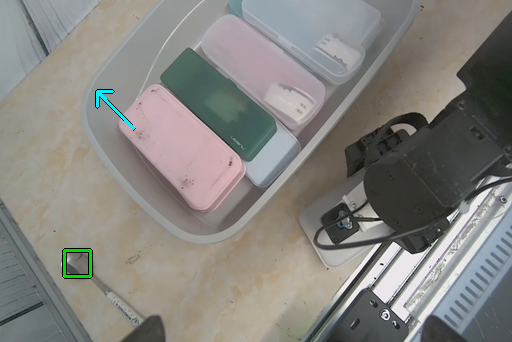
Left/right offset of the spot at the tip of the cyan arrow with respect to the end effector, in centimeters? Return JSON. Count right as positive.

{"right_cm": -28.2}

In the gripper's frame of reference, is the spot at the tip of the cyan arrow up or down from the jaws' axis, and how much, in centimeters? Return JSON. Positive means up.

{"up_cm": 1.3}

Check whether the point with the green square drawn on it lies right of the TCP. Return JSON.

{"answer": false}

